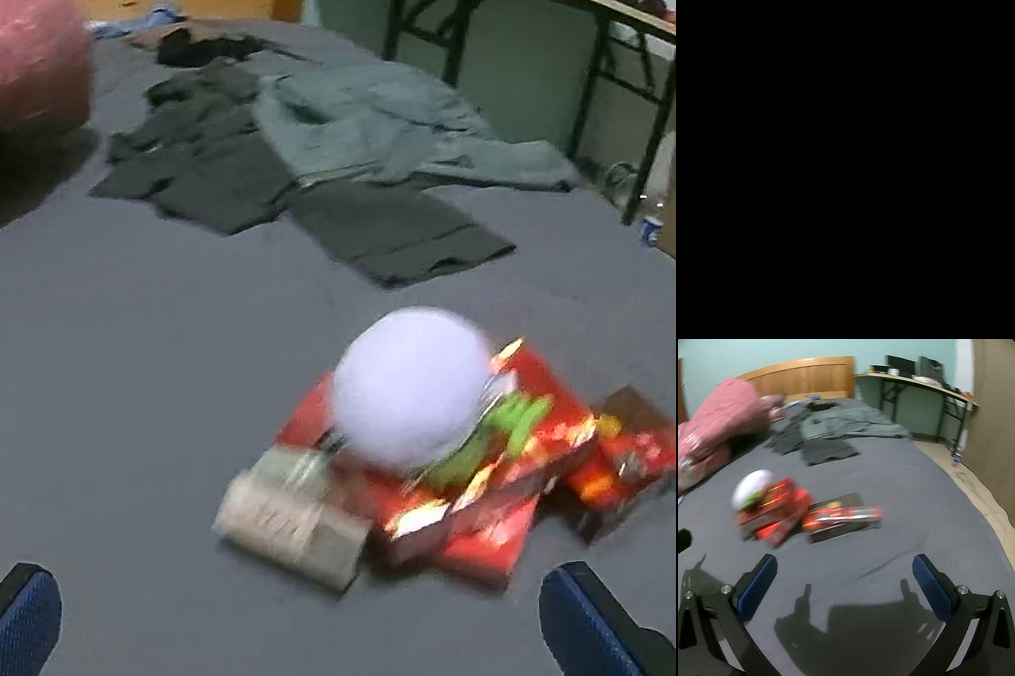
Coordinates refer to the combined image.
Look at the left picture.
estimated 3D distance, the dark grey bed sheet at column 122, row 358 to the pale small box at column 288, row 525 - 16.9cm
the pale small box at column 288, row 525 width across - 6.1cm
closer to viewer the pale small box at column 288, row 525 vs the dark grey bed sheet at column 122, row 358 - the pale small box
